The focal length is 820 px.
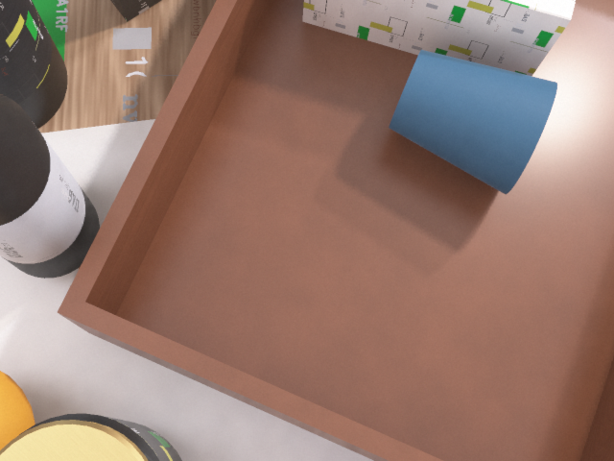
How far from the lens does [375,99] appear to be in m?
0.52

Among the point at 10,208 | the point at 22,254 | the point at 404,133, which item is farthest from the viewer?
the point at 404,133

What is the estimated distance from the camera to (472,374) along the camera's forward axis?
1.577 ft

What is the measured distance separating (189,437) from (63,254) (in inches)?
5.00

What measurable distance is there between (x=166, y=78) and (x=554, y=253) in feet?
0.88

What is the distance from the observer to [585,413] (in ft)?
1.57

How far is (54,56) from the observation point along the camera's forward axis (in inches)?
19.25

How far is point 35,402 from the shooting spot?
1.538 ft

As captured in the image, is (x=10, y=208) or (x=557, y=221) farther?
(x=557, y=221)

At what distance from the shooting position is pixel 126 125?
20.29 inches

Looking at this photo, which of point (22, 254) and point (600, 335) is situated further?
point (600, 335)

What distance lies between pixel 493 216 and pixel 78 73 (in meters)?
0.28

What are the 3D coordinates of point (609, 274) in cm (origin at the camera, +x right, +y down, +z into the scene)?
(18.3, 2.6, 50.0)

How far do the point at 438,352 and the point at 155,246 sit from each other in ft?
0.59

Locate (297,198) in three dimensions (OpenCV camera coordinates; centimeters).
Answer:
(-0.6, -2.0, 50.4)

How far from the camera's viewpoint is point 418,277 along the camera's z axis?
49.4 cm

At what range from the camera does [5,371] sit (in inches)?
18.60

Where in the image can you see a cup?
[475, 115]
